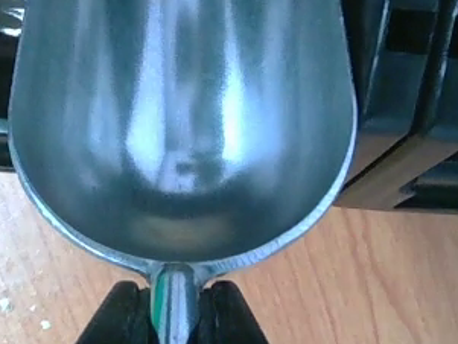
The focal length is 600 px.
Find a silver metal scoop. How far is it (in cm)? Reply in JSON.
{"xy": [181, 110], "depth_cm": 10.8}
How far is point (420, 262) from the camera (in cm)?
18.7
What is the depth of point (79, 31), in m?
0.113
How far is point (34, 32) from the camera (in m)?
0.108
